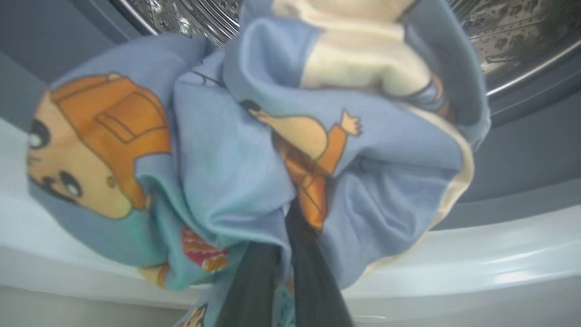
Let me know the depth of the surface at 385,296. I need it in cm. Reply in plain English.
The estimated depth of the surface at 385,296 from the camera is 15.9cm.

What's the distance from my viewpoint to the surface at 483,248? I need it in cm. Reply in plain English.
The surface at 483,248 is at a depth of 13.4cm.

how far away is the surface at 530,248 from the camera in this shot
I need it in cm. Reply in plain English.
From the lens, the surface at 530,248 is about 12.8cm away.

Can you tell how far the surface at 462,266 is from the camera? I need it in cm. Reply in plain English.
The range from the camera to the surface at 462,266 is 14.3cm.

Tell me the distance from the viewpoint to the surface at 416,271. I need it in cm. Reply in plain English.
The photo places the surface at 416,271 at a depth of 15.1cm.

